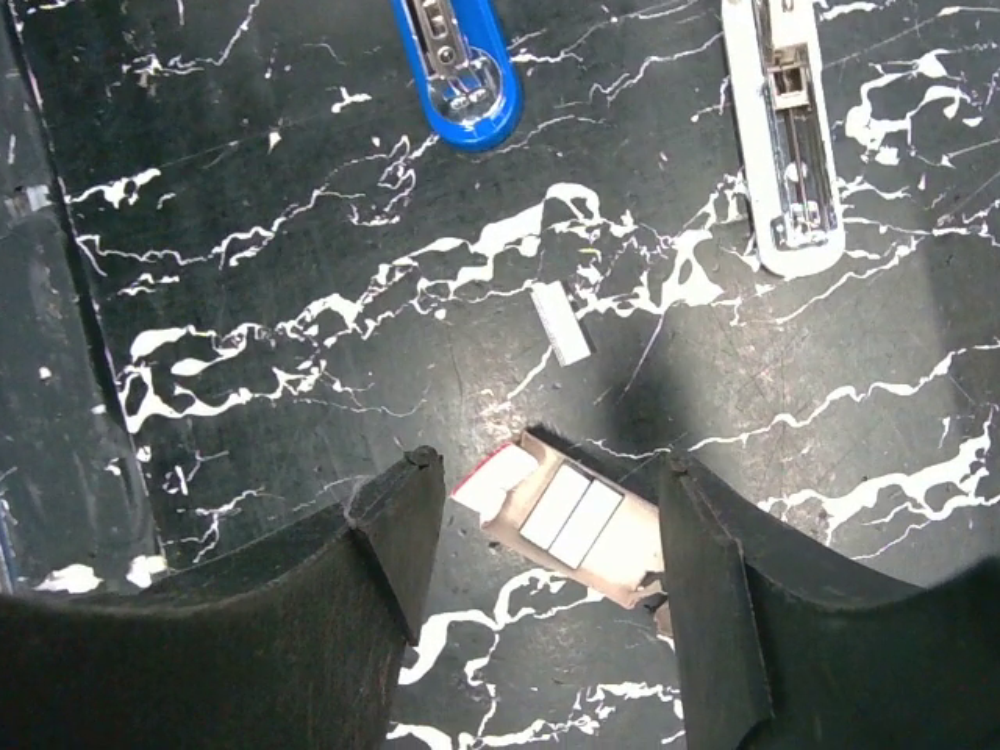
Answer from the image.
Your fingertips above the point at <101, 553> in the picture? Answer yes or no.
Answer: yes
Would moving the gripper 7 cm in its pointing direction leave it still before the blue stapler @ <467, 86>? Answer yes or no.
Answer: yes
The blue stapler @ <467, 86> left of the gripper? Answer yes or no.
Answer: yes
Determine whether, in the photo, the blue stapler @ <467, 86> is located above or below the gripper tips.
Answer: above
